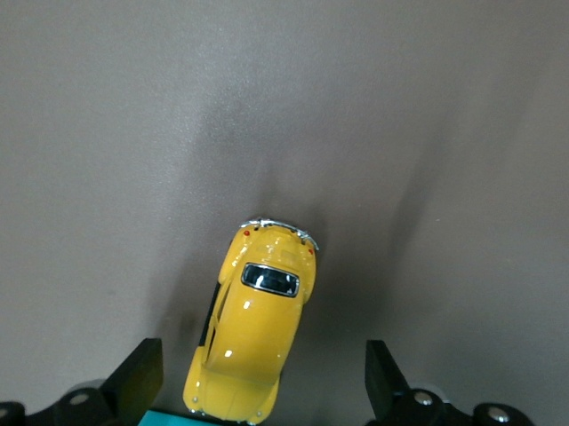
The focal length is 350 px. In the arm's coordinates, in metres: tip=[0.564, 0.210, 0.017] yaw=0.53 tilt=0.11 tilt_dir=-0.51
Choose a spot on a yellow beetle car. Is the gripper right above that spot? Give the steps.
Yellow beetle car: pixel (268, 274)
Spot straight below the gripper: (265, 346)
Offset right in the image ≈ 0.002 m
Offset up in the image ≈ 0.037 m
Image right, in the arm's axes = (cos(yaw), sin(yaw)) = (cos(0.53), sin(0.53)) = (0.863, 0.506)
Image up, in the arm's axes = (-sin(yaw), cos(yaw)) = (-0.506, 0.863)
Move = offset right · image right + offset up · image up = 0.002 · (0.863, 0.506) + 0.037 · (-0.506, 0.863) = (-0.017, 0.033) m
Goal = tip + move = (0.564, 0.210) + (-0.017, 0.033) = (0.547, 0.243) m
Distance to move = √((-0.017)² + 0.033²) = 0.037 m
Lined up (within 0.02 m)? 0.037 ≥ 0.02, so no
